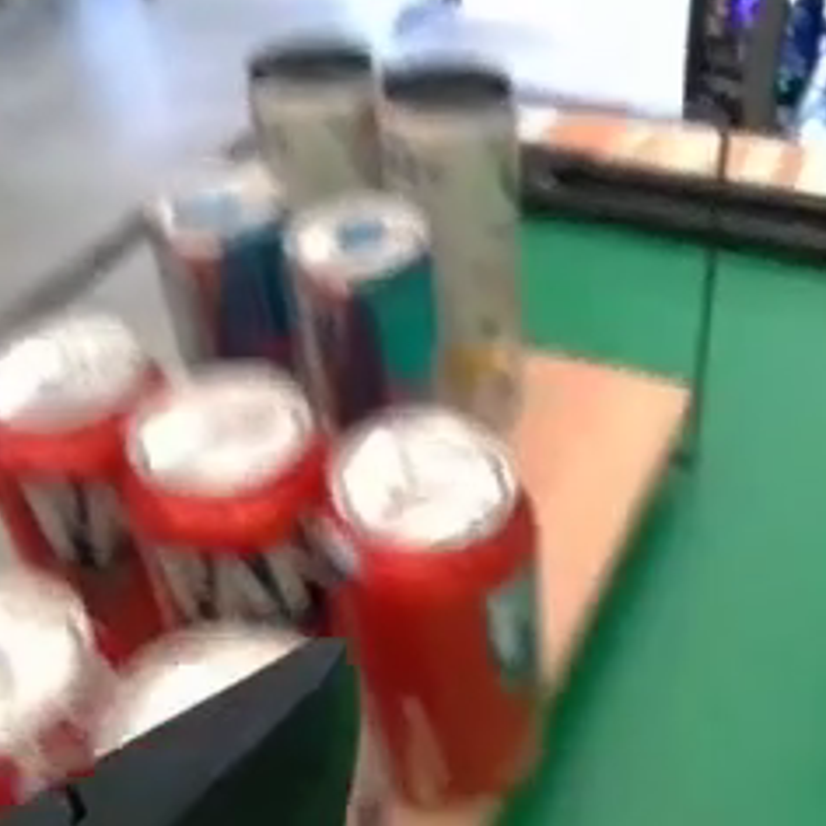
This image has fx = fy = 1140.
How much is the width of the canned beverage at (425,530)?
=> 5.7 centimetres
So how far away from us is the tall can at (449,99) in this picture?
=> 46.0 centimetres
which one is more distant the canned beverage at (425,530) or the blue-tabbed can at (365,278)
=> the blue-tabbed can
